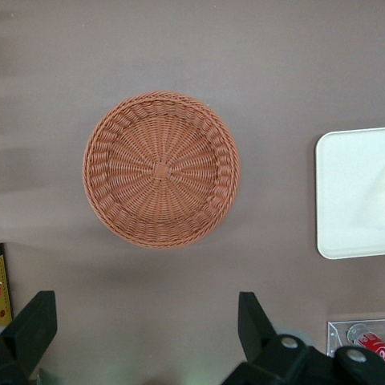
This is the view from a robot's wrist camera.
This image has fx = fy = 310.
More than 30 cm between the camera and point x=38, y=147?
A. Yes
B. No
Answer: A.
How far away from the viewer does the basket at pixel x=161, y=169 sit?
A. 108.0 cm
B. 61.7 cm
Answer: B.
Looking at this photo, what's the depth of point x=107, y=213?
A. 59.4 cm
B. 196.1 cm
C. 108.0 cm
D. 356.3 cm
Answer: A.
